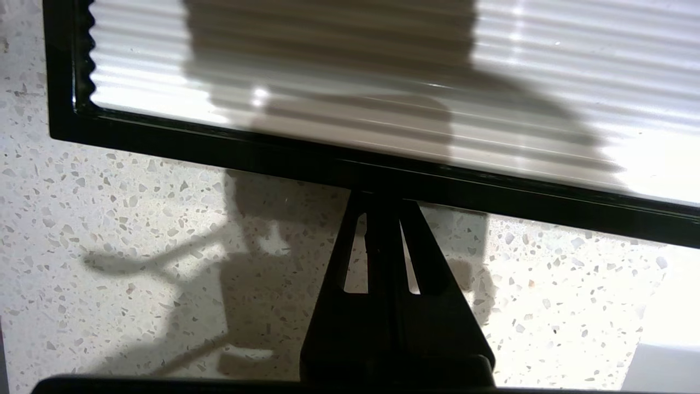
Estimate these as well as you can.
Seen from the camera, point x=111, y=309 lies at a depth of 7.0in.
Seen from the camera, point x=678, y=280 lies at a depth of 6.3in.
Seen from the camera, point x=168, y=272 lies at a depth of 6.8in.
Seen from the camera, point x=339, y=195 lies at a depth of 6.2in.
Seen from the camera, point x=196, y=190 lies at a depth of 6.4in.
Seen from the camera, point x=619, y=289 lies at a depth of 6.3in.
